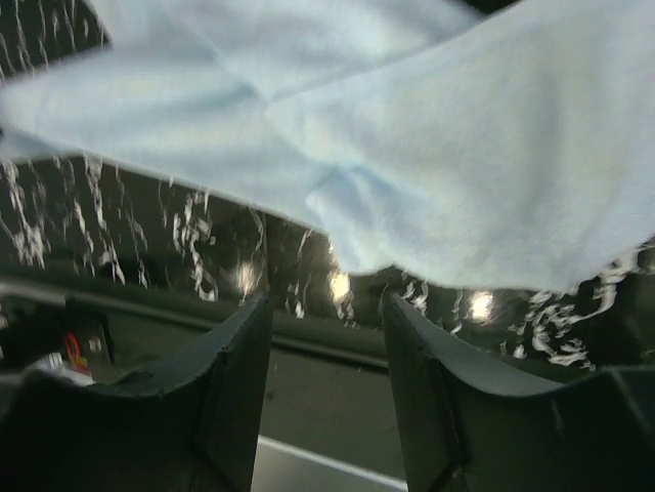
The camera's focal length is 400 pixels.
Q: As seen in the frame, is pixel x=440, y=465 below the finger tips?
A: Yes.
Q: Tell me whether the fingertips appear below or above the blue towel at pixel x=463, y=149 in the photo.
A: In the photo, the fingertips are below the blue towel at pixel x=463, y=149.
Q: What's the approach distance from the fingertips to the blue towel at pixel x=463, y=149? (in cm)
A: 12 cm more.
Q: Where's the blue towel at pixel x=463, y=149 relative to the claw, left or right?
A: I'd say right.
